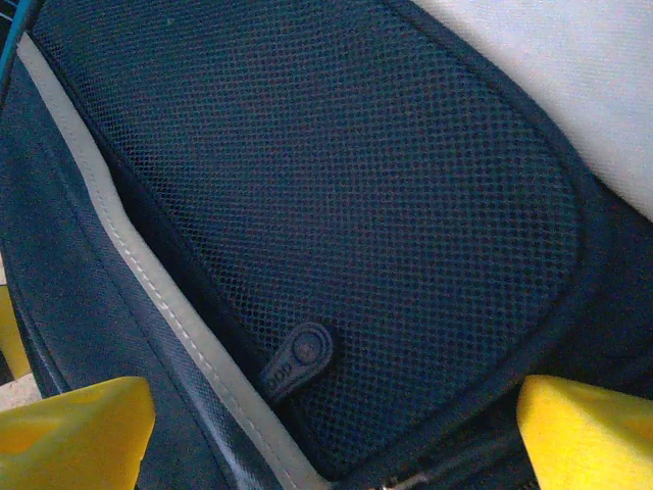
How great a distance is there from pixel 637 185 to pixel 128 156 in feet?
0.504

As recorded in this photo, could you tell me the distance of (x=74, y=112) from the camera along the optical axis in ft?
0.514

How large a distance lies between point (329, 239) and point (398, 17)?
6.3 centimetres

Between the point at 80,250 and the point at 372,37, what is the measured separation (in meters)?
0.126

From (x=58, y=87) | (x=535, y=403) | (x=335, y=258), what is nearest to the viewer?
(x=535, y=403)

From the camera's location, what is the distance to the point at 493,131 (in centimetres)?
9.5

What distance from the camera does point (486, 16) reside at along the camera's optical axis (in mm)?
100

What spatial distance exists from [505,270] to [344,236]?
0.134 ft

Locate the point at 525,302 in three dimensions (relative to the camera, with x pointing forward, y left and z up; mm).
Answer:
(88, -44, -12)

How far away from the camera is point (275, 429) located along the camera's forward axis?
3.91 inches

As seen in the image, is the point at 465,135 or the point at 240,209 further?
the point at 240,209

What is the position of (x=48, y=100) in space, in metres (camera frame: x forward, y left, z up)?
(0.161, 0.114, 0.061)

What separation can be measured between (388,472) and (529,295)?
0.052 m

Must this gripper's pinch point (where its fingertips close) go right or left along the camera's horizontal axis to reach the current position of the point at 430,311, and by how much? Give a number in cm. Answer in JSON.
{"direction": "right", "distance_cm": 2.3}

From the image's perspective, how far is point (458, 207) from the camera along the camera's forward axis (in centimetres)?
9.7

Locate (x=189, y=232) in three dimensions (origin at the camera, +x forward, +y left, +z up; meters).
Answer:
(0.127, 0.044, 0.005)

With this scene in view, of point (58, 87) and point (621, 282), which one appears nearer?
point (621, 282)

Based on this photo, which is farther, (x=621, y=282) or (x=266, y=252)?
(x=266, y=252)

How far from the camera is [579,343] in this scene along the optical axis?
3.53 inches

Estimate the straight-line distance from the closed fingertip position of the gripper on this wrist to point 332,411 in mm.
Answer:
10

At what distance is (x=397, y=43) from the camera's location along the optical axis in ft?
0.353

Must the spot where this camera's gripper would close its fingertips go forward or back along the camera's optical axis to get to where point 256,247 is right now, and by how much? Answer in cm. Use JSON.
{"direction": "forward", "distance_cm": 2.4}

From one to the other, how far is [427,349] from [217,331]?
0.059 m

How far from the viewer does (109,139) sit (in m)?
0.151

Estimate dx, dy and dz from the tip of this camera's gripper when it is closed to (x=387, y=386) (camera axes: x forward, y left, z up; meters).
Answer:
(0.004, -0.013, 0.001)

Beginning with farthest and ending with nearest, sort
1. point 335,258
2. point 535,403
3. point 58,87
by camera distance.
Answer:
1. point 58,87
2. point 335,258
3. point 535,403

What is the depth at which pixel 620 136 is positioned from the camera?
0.088 metres
